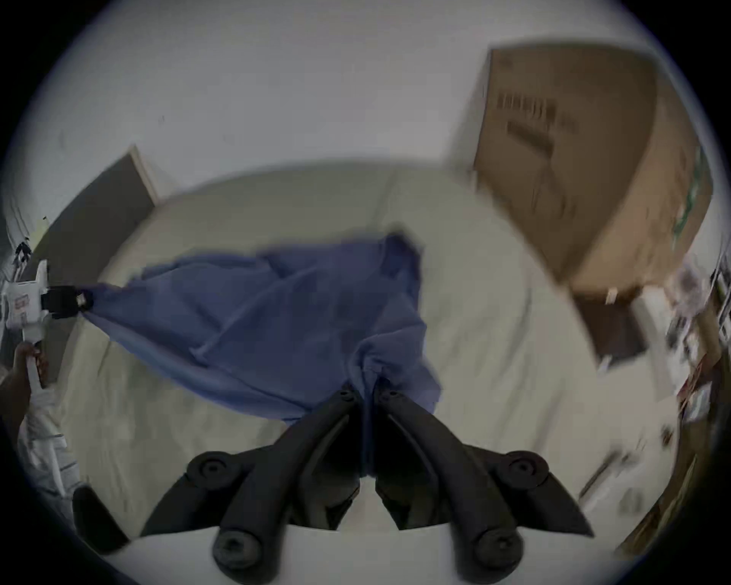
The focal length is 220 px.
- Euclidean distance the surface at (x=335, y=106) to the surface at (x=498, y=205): 0.587 m.
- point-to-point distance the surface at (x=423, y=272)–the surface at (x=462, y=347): 0.116 m.
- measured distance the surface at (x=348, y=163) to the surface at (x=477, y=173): 0.375 m.
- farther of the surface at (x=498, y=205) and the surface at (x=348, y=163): The surface at (x=348, y=163).
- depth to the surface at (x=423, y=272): 0.290 m.
